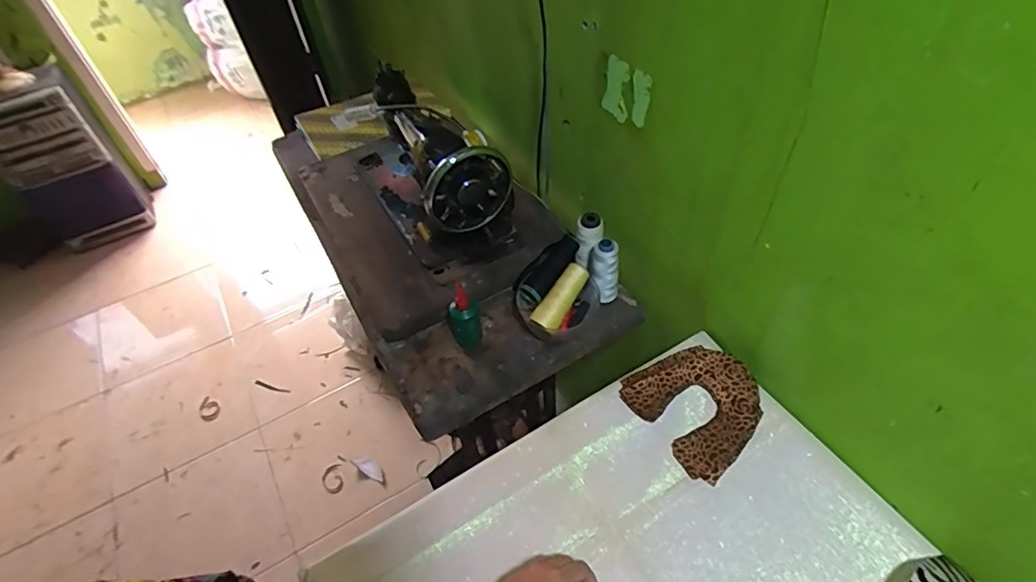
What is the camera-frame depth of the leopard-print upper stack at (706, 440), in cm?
71.8
